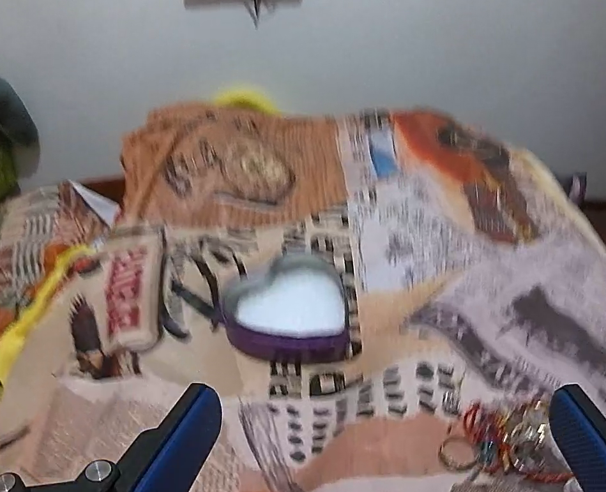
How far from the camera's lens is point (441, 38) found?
4.238 feet

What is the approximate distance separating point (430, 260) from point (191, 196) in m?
0.359

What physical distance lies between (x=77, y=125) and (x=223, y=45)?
0.659 meters

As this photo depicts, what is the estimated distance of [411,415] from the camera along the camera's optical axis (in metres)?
0.200

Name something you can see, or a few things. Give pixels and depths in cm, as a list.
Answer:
- heart-shaped box (287, 313): 30.1 cm

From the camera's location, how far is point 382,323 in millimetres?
309

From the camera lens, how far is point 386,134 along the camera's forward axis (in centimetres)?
80.1

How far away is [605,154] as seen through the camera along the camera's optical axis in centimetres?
158.8

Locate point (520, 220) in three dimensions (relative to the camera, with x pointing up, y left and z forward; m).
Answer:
(0.042, -0.313, 0.508)

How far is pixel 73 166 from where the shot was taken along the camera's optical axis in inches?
56.40

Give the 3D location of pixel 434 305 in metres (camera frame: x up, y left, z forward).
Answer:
(-0.047, -0.102, 0.292)

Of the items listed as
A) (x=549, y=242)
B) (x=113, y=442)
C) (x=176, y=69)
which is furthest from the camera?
(x=176, y=69)

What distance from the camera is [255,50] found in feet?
4.247

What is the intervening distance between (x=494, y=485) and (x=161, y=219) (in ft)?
1.703

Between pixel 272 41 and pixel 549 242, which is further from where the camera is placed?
pixel 272 41

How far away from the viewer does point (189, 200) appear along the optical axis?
560 millimetres

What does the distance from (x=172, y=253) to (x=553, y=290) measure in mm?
372

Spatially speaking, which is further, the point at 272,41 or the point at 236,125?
the point at 272,41
